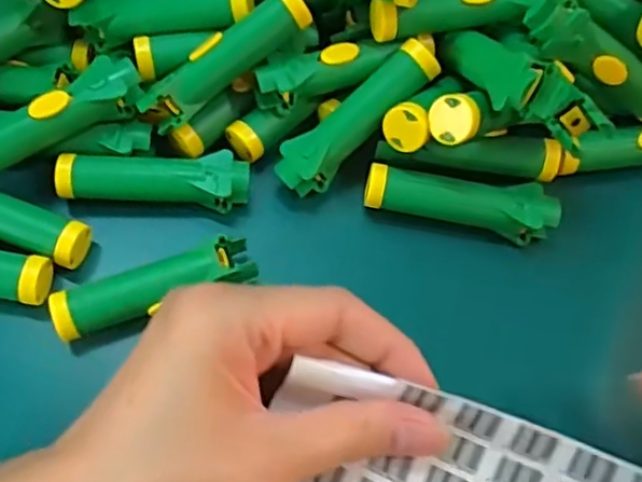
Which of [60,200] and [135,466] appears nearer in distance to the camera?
[135,466]

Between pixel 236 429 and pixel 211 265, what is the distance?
0.259ft

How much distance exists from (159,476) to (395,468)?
0.271ft

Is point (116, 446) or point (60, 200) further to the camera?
point (60, 200)

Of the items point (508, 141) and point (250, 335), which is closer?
point (250, 335)

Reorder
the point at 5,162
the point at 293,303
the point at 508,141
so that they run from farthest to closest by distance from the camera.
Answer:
the point at 508,141 > the point at 5,162 > the point at 293,303

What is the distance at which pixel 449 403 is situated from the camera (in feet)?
0.738

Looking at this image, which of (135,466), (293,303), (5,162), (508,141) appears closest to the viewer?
(135,466)

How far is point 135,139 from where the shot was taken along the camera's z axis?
0.281 meters

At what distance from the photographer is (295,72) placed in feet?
0.923

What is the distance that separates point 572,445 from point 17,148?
23.6cm

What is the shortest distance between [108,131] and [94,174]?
2.1 cm

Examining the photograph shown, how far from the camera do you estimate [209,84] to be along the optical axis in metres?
0.273

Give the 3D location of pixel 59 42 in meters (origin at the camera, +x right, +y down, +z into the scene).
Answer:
(-0.120, -0.091, 0.294)

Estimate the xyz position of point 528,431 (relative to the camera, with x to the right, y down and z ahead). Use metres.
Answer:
(0.069, 0.063, 0.227)

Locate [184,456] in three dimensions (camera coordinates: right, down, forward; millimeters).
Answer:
(-40, 63, 194)

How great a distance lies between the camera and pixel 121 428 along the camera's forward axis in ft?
0.633

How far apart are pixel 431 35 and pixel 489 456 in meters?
0.177

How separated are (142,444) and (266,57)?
167mm

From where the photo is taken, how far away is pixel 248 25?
0.895 ft

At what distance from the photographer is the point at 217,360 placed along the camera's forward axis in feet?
0.652

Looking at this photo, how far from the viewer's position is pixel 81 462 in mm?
193

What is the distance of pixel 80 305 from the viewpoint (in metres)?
0.252
